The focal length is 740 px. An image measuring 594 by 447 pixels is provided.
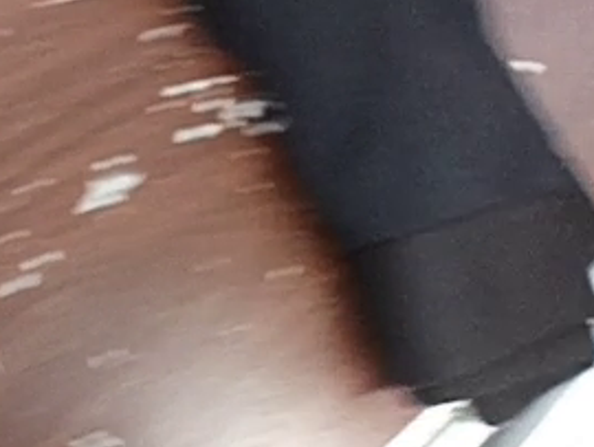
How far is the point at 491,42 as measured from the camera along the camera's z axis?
21.7 cm

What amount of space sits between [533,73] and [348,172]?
0.359ft

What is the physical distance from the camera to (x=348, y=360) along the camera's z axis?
8.01 inches

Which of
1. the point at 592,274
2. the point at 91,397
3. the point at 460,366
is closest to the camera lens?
the point at 91,397

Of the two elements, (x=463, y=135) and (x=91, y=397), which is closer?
(x=91, y=397)

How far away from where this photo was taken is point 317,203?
0.655 feet

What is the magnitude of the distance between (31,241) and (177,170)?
0.043m

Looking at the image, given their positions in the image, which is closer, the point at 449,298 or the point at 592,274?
the point at 449,298

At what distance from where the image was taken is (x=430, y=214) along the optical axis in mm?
194

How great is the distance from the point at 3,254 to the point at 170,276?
0.043 m

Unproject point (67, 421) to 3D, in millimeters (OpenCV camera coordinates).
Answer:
(-55, 48, 168)

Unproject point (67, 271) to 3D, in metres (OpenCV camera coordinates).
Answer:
(-0.057, 0.012, 0.176)

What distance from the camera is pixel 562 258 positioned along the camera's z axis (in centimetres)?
20.7

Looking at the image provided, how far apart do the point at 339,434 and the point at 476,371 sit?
4.1 centimetres

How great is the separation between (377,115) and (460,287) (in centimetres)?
5.0

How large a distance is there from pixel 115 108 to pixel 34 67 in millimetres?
25

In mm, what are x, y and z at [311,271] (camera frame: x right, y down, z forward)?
(4, 13, 204)

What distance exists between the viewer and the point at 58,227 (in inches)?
6.99

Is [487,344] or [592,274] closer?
[487,344]

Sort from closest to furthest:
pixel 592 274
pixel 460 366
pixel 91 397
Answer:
1. pixel 91 397
2. pixel 460 366
3. pixel 592 274

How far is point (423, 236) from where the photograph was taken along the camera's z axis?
19.4 cm

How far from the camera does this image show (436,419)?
21.3cm

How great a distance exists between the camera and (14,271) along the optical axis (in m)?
0.171
